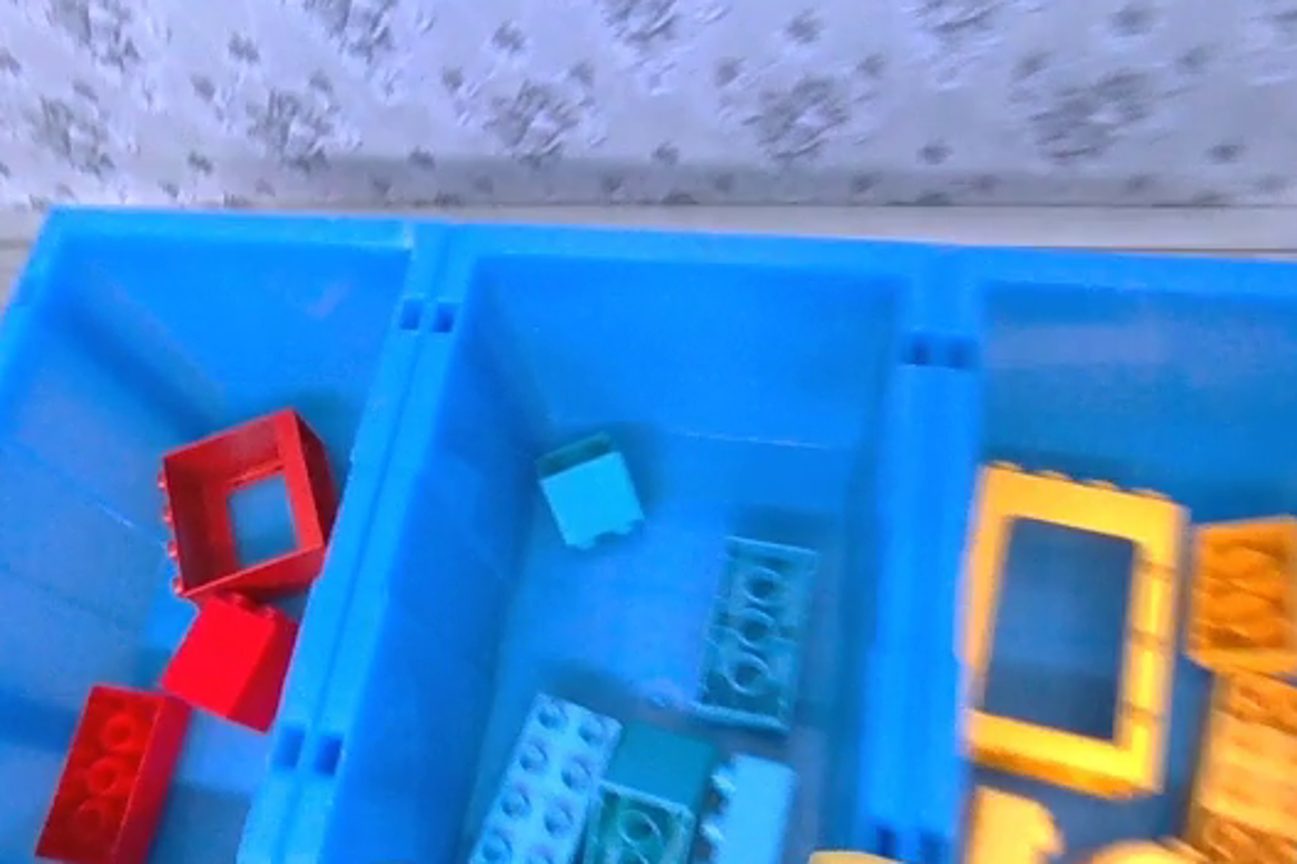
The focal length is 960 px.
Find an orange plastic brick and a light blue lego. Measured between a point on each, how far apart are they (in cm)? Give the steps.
Orange plastic brick: pixel (1258, 574), depth ≈ 31.2 cm
Light blue lego: pixel (586, 483), depth ≈ 36.0 cm
Offset in the image plane ≈ 22.3 cm
Depth offset = 36.0 − 31.2 = 4.8 cm
Total distance = √(offset in the image plane² + depth offset²) = √(22.3² + 4.8²) = 22.8 cm
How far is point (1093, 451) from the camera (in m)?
0.335
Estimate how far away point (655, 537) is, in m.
0.375
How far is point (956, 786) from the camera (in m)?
0.225
